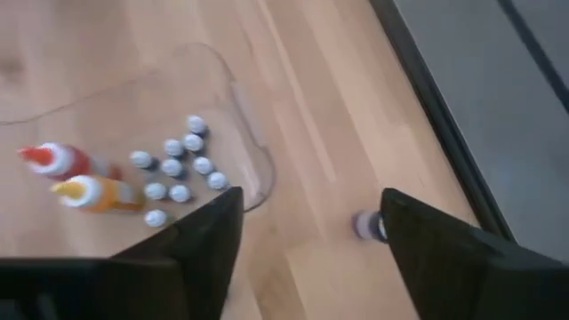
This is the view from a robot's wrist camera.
The straight-line distance between point <145, 203> and the purple bottle at pixel <368, 225> is ten inches.
A string stretched from point <359, 97> to point <251, 12> would measure eight inches.
In this image, the depth of the purple bottle at pixel <368, 225> is roughly thirteen inches.
From the camera's viewpoint, the closer of point <251, 12> and point <145, 203> is point <145, 203>.
Point <181, 127> lies at roughly fourteen inches from the camera.
Point <342, 300> is at a depth of thirteen inches.
